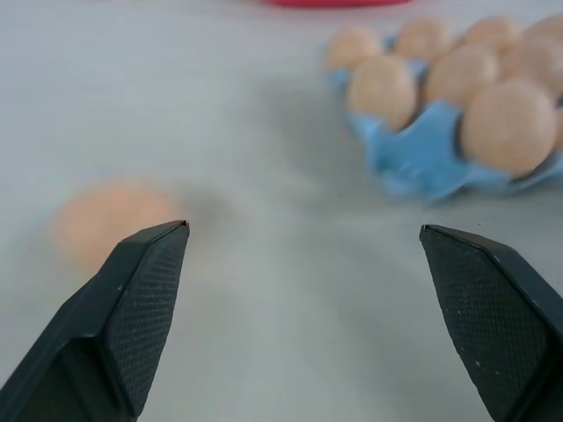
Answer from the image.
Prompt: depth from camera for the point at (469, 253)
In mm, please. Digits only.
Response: 77

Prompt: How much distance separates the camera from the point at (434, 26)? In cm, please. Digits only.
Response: 21.6

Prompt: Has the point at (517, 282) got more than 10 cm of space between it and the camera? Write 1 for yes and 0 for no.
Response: 0

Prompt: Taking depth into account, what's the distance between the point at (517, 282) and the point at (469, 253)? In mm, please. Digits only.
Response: 14

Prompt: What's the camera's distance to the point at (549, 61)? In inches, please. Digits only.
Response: 7.5

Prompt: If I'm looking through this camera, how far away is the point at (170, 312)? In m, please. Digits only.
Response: 0.087

